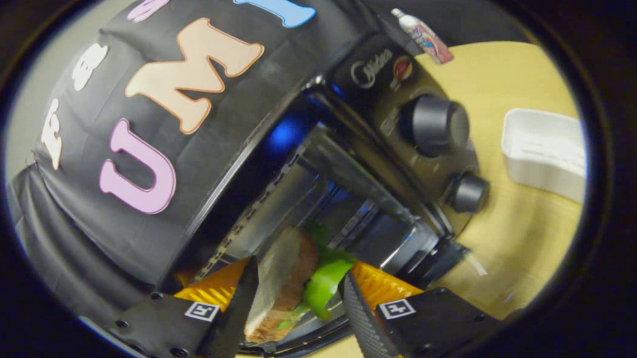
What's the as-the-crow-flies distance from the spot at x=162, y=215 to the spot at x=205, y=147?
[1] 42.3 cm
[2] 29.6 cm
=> 2
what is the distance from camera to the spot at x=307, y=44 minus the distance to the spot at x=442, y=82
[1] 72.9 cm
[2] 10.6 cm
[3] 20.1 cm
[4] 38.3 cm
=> 3
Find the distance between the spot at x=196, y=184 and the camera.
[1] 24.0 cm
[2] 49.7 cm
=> 2
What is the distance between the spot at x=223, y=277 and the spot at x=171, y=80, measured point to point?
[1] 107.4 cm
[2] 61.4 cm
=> 2
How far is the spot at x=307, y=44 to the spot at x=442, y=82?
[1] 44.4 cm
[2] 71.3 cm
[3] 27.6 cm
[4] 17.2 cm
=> 1
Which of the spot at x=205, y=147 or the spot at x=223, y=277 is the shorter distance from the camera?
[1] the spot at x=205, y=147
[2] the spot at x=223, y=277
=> 2
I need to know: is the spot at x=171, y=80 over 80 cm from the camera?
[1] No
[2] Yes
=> 1
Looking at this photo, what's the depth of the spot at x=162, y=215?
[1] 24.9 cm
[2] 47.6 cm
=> 2
